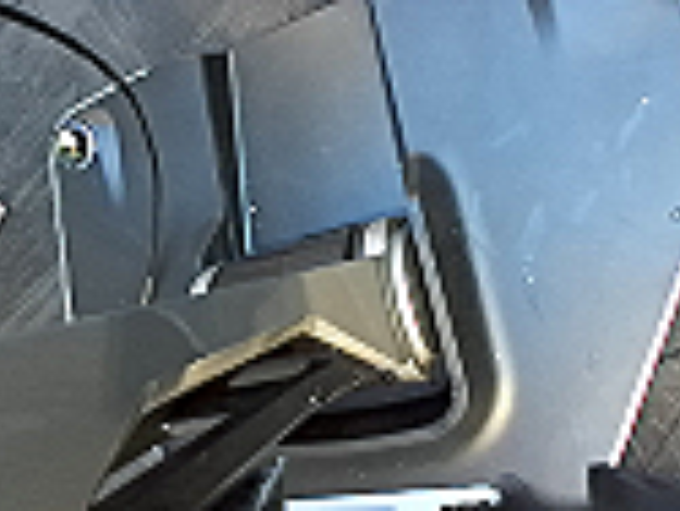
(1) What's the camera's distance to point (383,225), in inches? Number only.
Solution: 14.8
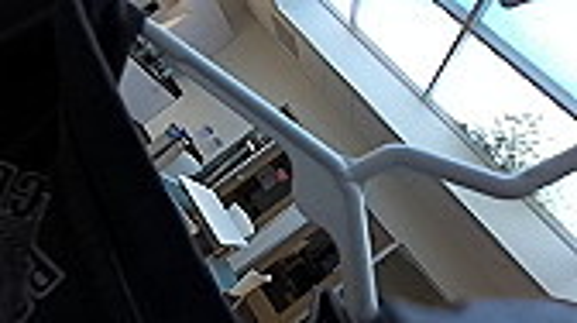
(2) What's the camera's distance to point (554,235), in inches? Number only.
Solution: 109.2
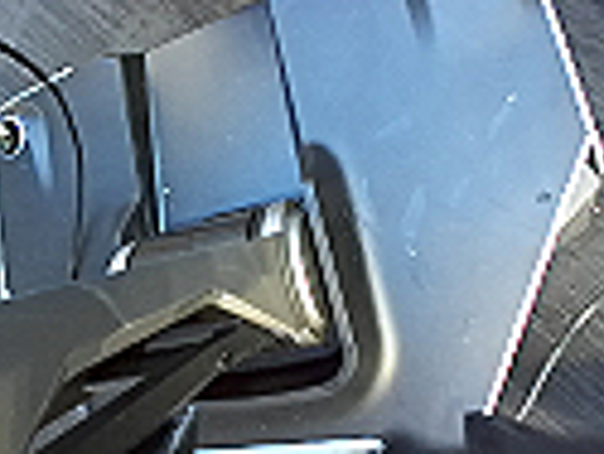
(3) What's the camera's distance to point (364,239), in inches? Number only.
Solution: 14.6
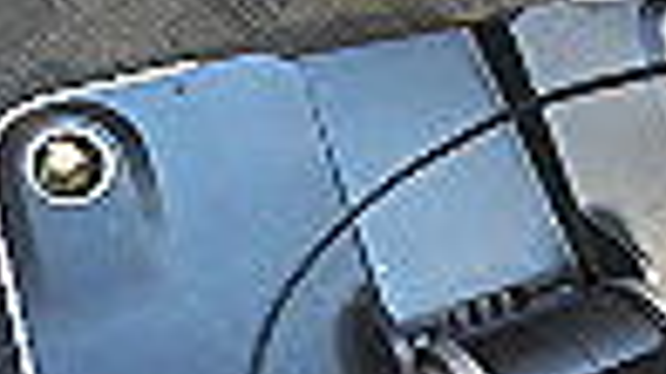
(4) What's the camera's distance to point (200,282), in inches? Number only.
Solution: 16.5
